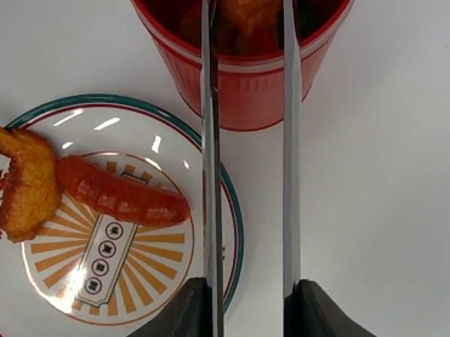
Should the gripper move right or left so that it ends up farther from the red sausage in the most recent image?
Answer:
right
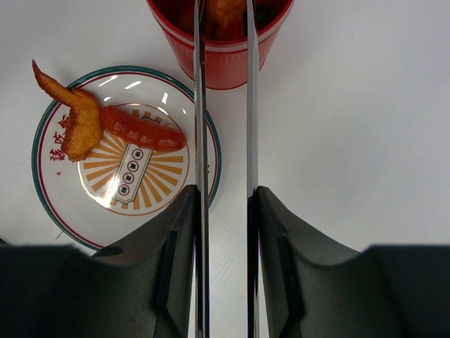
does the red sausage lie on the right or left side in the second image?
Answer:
left
